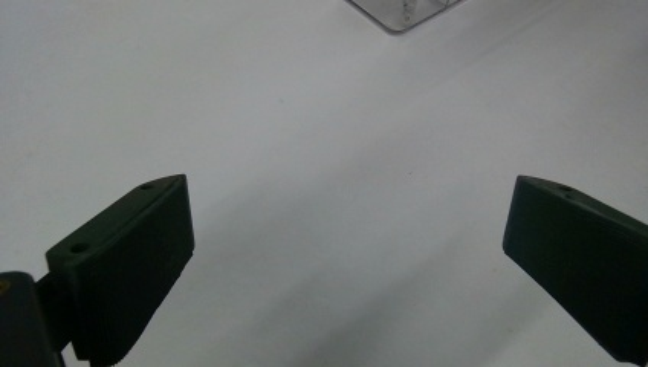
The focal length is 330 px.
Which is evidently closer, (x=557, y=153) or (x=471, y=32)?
(x=557, y=153)

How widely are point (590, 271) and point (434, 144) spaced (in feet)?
0.358

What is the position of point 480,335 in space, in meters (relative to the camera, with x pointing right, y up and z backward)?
(0.059, -0.057, -0.125)

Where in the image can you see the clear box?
[405, 11]

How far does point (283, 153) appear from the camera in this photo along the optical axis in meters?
0.168

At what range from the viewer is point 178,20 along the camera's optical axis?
22.1cm

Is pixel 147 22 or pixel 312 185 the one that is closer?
pixel 312 185

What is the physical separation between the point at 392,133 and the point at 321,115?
1.52 inches

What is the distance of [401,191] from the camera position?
0.155 meters

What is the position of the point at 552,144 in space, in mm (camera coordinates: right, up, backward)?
(113, 19, -163)

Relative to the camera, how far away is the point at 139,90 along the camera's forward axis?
0.193 m

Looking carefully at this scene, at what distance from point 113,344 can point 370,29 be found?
20.5cm

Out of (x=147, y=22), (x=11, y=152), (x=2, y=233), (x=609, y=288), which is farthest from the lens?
(x=147, y=22)

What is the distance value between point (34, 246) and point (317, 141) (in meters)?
0.140

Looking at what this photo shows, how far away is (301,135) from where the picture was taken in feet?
0.566

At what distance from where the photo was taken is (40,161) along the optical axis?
172 millimetres

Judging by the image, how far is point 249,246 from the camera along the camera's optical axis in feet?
0.478

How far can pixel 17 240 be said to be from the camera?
0.152 meters
